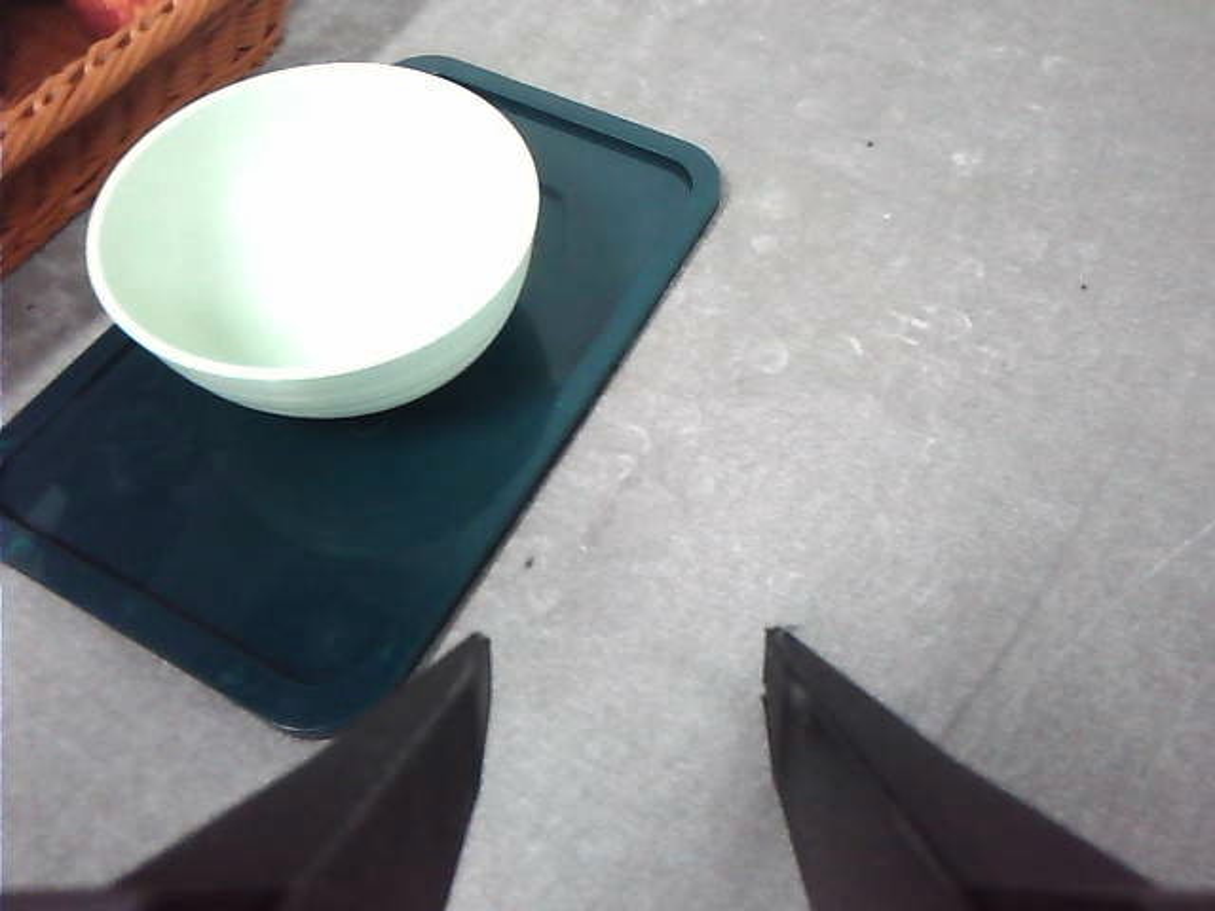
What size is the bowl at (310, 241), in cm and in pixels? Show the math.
Actual size: about 12.4 cm
Edges: (99, 195), (525, 275)
Size in pixels = sqrt((525 - 99)^2 + (275 - 195)^2) = 433 px
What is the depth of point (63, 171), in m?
0.32
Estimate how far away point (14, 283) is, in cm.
32.3
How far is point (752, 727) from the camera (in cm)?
24.6
